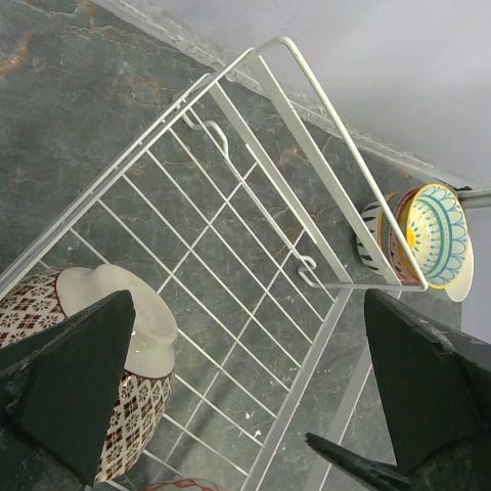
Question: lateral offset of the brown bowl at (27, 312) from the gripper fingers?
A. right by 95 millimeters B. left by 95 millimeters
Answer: B

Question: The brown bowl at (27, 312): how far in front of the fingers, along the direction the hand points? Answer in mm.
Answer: 7 millimeters

